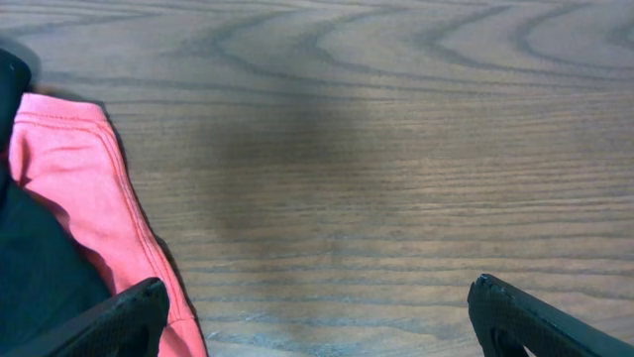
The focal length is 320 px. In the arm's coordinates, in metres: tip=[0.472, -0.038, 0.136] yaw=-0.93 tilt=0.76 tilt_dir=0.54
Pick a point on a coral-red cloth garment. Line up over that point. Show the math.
Coral-red cloth garment: pixel (66, 167)
Going straight down, the gripper lands at: (298, 285)
Error right in the picture ~ -0.169 m
Error up in the picture ~ 0.078 m
Picture right, in the arm's axes = (cos(yaw), sin(yaw)) = (cos(-0.93), sin(-0.93)) = (0.598, -0.802)
Picture up, in the arm's axes = (-sin(yaw), cos(yaw)) = (0.802, 0.598)
Move = error right * picture right + error up * picture up = -0.169 * (0.598, -0.802) + 0.078 * (0.802, 0.598) = (-0.039, 0.182) m
Goal = tip + move = (0.472, -0.038) + (-0.039, 0.182) = (0.433, 0.144) m
Length of the move = sqrt((-0.039)**2 + 0.182**2) = 0.186 m
Lined up to begin with (within 0.02 m)? 0.186 >= 0.02, so no
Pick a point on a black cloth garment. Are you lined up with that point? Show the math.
Black cloth garment: pixel (52, 283)
Going straight down, the gripper lands at: (298, 285)
Error right in the picture ~ -0.156 m
Error up in the picture ~ -0.001 m
Picture right, in the arm's axes = (cos(yaw), sin(yaw)) = (cos(-0.93), sin(-0.93)) = (0.598, -0.802)
Picture up, in the arm's axes = (-sin(yaw), cos(yaw)) = (0.802, 0.598)
Move = error right * picture right + error up * picture up = -0.156 * (0.598, -0.802) + (-0.001) * (0.802, 0.598) = (-0.094, 0.125) m
Goal = tip + move = (0.472, -0.038) + (-0.094, 0.125) = (0.378, 0.087) m
Length of the move = sqrt((-0.094)**2 + 0.125**2) = 0.156 m
Lined up (within 0.02 m)? 0.156 >= 0.02, so no
